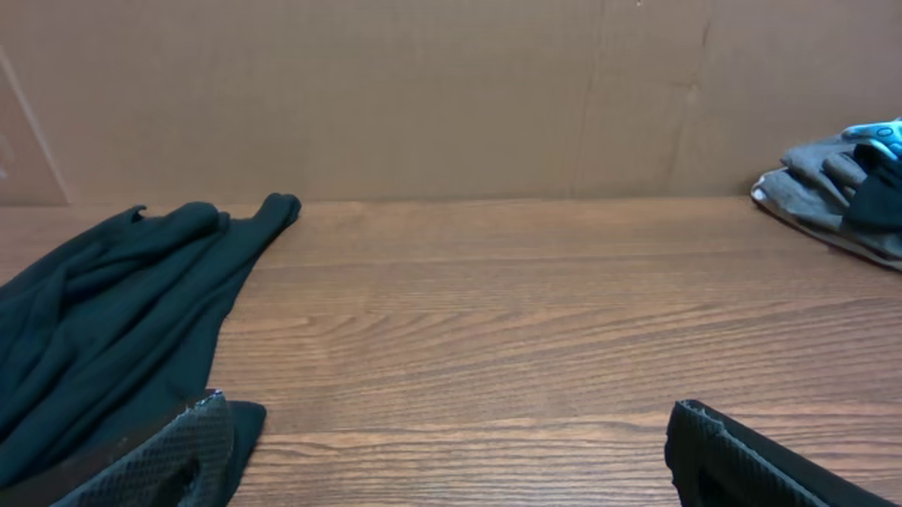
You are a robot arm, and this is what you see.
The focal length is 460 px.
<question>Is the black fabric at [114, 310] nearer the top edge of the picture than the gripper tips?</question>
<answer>yes</answer>
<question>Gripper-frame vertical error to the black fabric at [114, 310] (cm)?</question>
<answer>down: 13.8 cm</answer>
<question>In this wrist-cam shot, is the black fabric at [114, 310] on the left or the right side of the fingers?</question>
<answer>left</answer>
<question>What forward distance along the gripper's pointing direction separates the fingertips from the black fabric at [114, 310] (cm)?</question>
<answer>25.0 cm</answer>
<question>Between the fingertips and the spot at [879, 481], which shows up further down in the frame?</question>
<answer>the spot at [879, 481]</answer>
